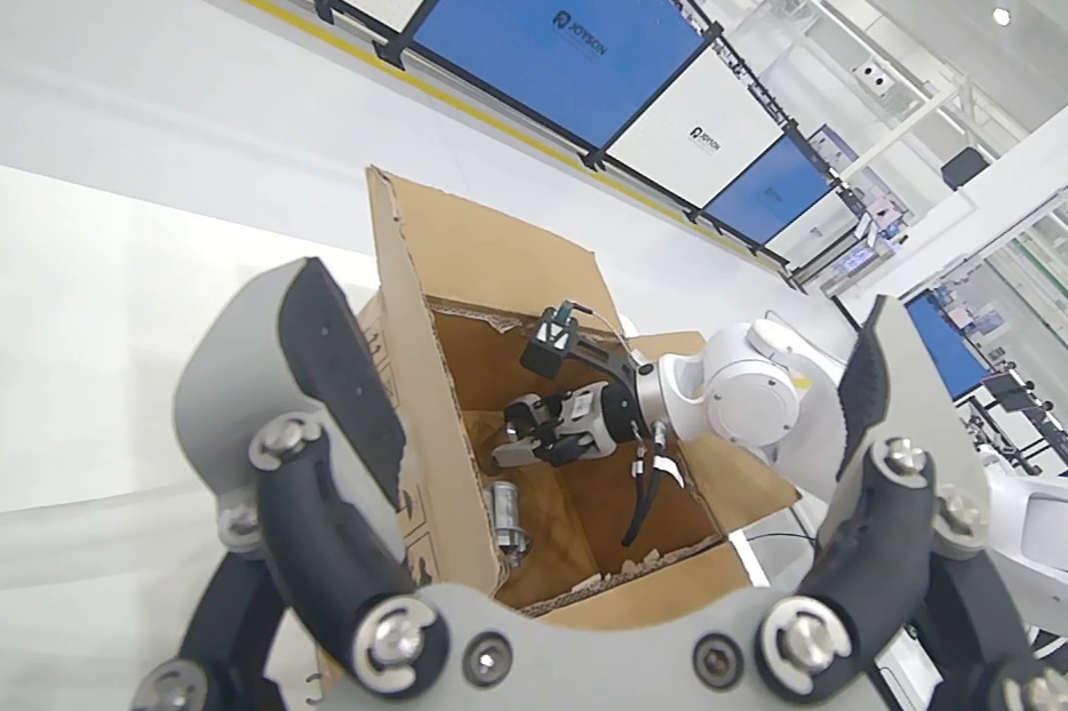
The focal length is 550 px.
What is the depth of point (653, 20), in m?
2.897
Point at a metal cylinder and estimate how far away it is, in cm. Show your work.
Location: (501, 495)
Endpoints: (497, 481), (517, 565)
Size in pixels = √((517 − 497)² + (565 − 481)²) = 86 px
Real size ≈ 7.3 cm
Distance = focal length × real size / size in pixels = 550 × 7.3 / 86 = 46.7 cm
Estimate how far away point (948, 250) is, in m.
5.149
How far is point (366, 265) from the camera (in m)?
0.635
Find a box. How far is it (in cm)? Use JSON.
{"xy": [470, 277], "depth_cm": 47.5}
